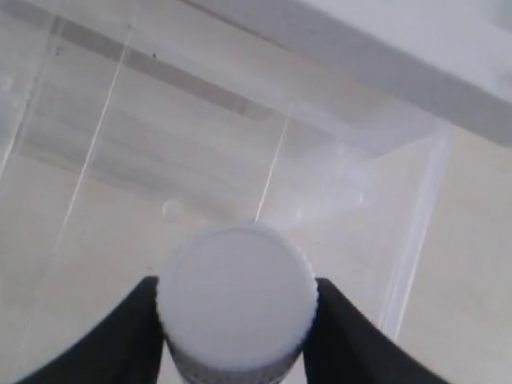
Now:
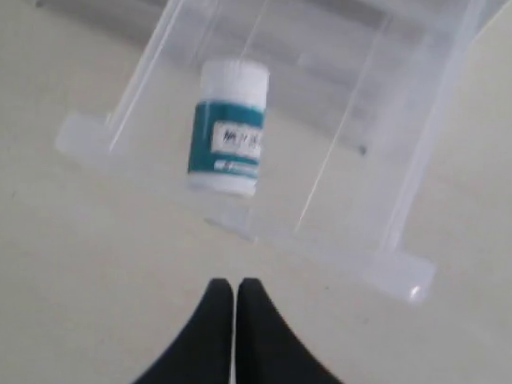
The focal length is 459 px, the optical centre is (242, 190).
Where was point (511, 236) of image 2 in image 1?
[417, 312]
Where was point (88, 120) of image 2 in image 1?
out of view
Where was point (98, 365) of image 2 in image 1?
out of view
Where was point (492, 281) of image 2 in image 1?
hidden
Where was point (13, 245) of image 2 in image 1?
out of view
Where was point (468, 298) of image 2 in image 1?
out of view
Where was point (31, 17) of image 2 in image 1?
out of view
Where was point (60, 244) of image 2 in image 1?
out of view
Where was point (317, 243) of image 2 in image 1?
hidden
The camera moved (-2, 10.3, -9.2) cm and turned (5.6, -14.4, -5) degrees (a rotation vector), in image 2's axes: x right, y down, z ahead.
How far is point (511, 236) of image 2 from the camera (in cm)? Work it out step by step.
In image 1: (417, 312)
Lens distortion: small
Without the rotation = (417, 312) rotated by (-5.6, 14.4, 5) degrees = (560, 407)
Disparity in y = 407 - 236 = 171 px
Pixels from centre = 407 - 190 = 217 px
Depth = (focal length × move down - pixels from centre × move ahead) / disparity = (459 × 10.3 - 217 × (-9.2)) / 171 = (4727.7 - (-1996.4)) / 171 = 6724.1 / 171 = 39.3 cm
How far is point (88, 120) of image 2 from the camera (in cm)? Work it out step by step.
In image 1: out of view, so can't triangulate
Depth ≈ 41.0 cm
